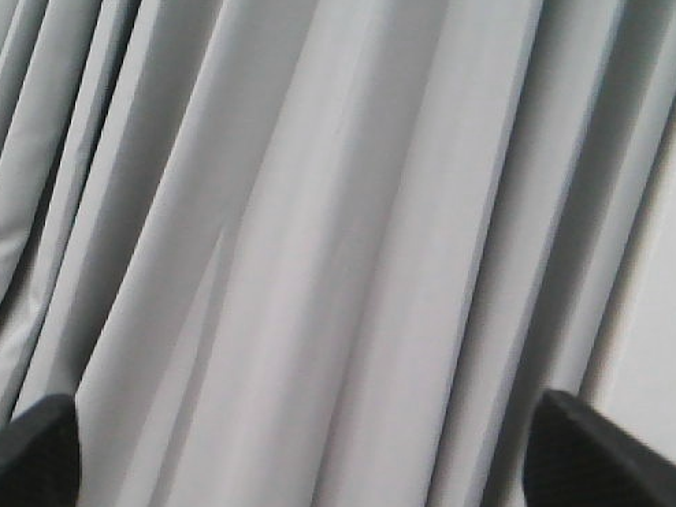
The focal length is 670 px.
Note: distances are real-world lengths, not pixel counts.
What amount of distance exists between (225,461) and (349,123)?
1.267ft

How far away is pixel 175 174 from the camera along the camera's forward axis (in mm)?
696

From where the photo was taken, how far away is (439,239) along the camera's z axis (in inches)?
26.88

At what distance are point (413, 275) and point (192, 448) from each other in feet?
1.032

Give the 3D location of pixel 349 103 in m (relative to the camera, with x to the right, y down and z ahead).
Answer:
(0.011, -0.146, 0.652)

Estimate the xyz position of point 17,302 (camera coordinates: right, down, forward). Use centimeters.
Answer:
(-35.5, 5.4, 73.3)

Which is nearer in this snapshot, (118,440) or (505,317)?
(505,317)

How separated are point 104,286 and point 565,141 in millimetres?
493

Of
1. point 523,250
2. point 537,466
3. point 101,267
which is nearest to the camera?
point 537,466

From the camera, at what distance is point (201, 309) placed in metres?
0.755

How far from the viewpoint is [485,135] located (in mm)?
651

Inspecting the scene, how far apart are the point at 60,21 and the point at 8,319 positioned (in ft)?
1.080

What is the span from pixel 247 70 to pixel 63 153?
220mm

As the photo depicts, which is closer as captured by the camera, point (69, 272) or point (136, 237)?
point (69, 272)

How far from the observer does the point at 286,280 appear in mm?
714

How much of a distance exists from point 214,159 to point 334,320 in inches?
8.57

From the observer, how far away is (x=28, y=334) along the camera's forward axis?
2.288 ft

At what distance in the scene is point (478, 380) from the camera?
667mm

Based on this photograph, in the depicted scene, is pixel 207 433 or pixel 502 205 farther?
pixel 207 433

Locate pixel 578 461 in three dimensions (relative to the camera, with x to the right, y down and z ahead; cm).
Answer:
(3.5, 3.0, 10.0)

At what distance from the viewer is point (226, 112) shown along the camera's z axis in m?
0.707

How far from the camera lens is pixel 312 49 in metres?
0.713

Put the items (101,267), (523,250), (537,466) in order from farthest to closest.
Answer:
(101,267), (523,250), (537,466)
